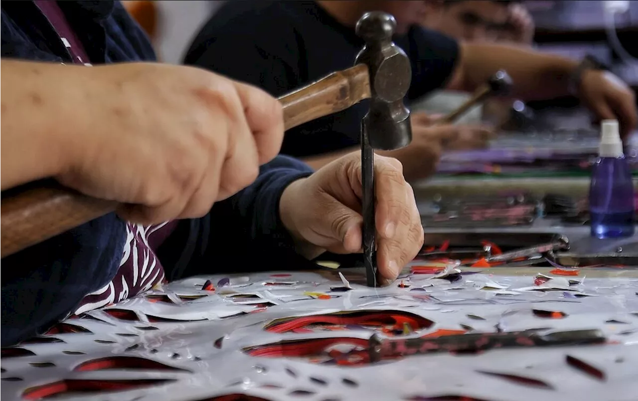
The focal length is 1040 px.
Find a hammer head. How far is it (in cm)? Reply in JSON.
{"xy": [385, 83], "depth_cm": 74.4}
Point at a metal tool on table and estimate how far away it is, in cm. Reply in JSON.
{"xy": [478, 343], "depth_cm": 64.7}
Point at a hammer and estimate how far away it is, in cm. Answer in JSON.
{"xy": [481, 95], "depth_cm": 161.3}
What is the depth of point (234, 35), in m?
1.240
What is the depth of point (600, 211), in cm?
98.8
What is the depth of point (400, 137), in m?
0.770
